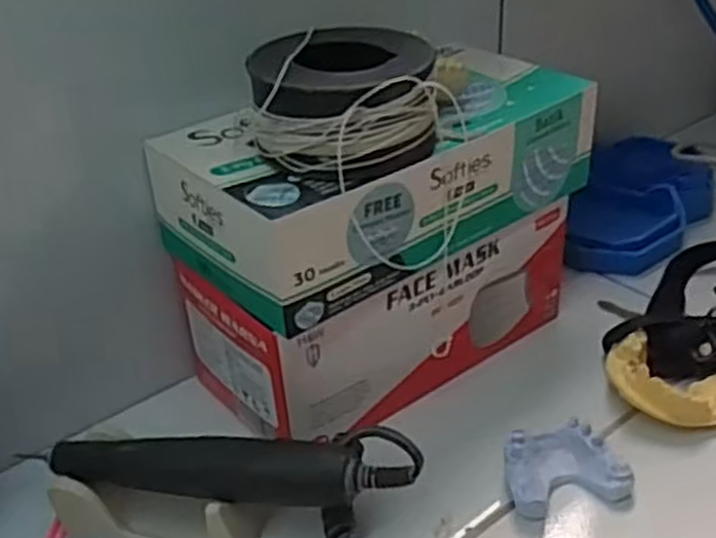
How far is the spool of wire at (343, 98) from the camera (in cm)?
36.7
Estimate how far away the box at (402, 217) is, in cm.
42.4
